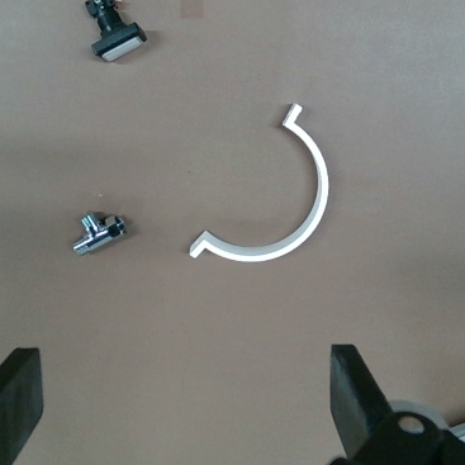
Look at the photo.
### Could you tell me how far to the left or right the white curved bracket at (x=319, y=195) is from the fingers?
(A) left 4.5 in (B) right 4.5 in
(B)

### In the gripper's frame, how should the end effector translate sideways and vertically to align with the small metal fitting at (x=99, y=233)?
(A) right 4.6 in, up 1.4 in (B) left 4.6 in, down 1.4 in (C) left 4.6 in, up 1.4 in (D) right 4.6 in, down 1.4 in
(B)

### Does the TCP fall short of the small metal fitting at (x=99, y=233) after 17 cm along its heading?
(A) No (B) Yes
(B)

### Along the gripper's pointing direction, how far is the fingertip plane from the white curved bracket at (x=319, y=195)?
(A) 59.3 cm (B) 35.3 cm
(B)

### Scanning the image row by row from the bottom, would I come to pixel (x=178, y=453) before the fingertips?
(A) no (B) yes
(B)

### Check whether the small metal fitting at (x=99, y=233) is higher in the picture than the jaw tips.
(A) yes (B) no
(A)

